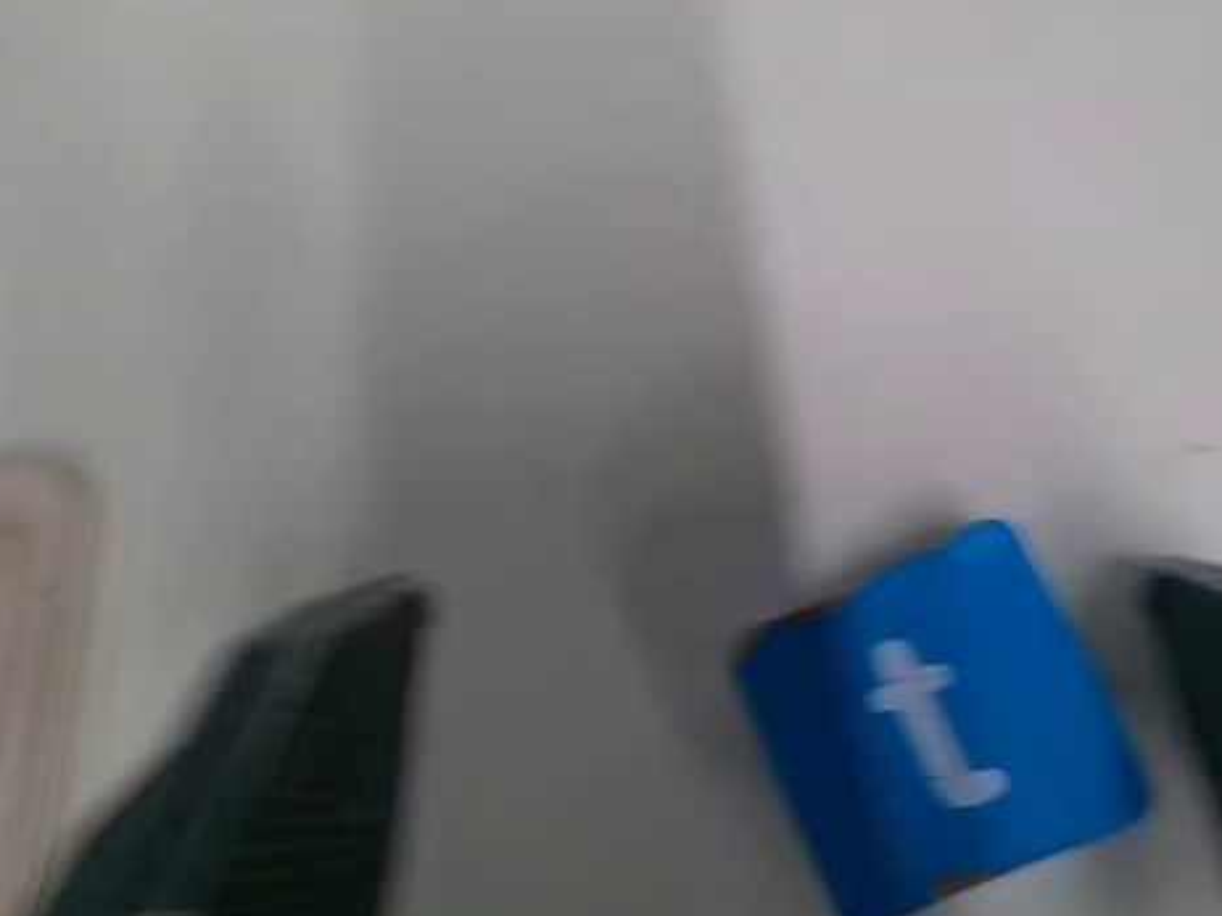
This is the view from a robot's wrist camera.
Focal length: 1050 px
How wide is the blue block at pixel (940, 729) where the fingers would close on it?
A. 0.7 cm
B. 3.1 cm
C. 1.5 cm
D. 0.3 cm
B
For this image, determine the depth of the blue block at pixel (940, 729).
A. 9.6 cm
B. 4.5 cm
A
